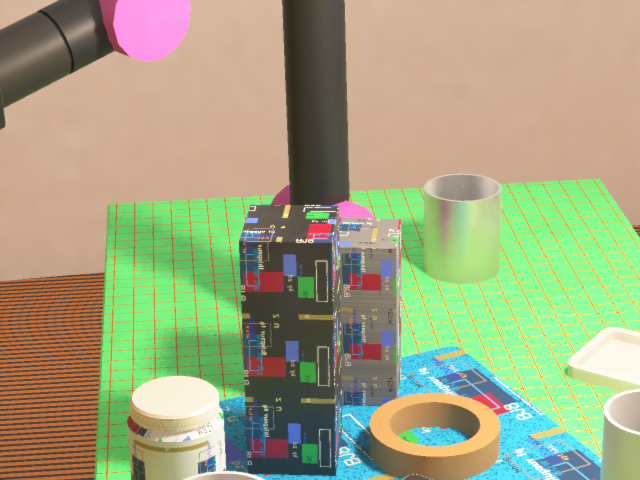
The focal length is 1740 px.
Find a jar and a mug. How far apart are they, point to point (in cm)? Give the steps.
Jar: pixel (175, 429), depth ~ 131.1 cm
Mug: pixel (462, 228), depth ~ 175.2 cm
Offset across the image ~ 29.6 cm
Depth offset = 175.2 - 131.1 = 44.1 cm
Distance = sqrt(offset across the image**2 + depth offset**2) = sqrt(29.6**2 + 44.1**2) = 53.1 cm
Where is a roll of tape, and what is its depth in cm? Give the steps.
Pixel: (435, 457)
Opposite edges: (370, 436), (499, 436)
Apparent size = 499 - 370 = 129 px
True size ~ 10.6 cm
Distance = focal length * true size / apparent size = 1740 * 10.6 / 129 = 143.0 cm
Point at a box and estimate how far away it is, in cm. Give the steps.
Pixel: (291, 338)
Opposite edges: (243, 340), (340, 339)
Apparent size = sqrt((340 - 243)**2 + (340 - 339)**2) = 97 px
True size ~ 8.1 cm
Distance = focal length * true size / apparent size = 1740 * 8.1 / 97 = 145.3 cm
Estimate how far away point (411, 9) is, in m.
3.75
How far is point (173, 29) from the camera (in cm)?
142.8
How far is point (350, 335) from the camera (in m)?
1.51
